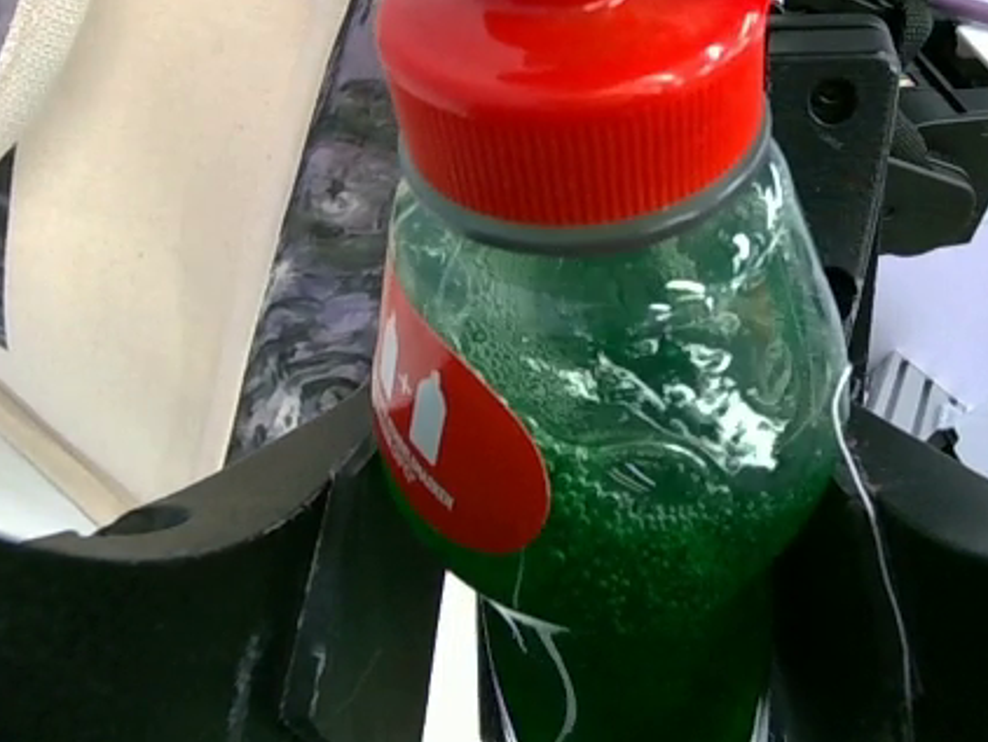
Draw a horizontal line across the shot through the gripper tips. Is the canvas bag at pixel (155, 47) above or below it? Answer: The canvas bag at pixel (155, 47) appears above the gripper tips in the shot.
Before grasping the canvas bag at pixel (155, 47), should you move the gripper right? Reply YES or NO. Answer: NO
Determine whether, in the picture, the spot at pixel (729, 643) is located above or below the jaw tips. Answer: The spot at pixel (729, 643) appears below the jaw tips in the picture.
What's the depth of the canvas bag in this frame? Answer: The depth is 29.7 cm.
